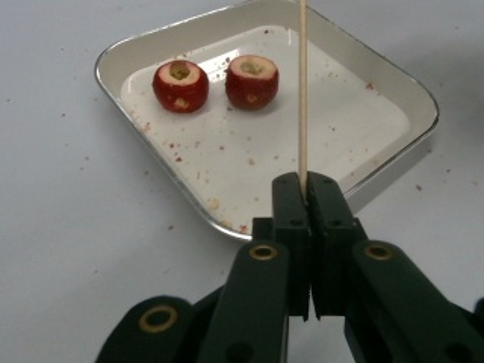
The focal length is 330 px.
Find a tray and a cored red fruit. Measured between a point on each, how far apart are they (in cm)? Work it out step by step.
Tray: pixel (224, 147), depth ~ 17.0 cm
Cored red fruit: pixel (182, 82), depth ~ 16.9 cm
Difference across the image ~ 4.0 cm
Depth difference = 17.0 - 16.9 = 0.1 cm
Distance = sqrt(difference across the image**2 + depth difference**2) = sqrt(4.0**2 + 0.1**2) = 4.0 cm
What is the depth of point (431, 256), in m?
0.150
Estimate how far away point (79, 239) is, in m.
0.138
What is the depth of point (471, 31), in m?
0.275
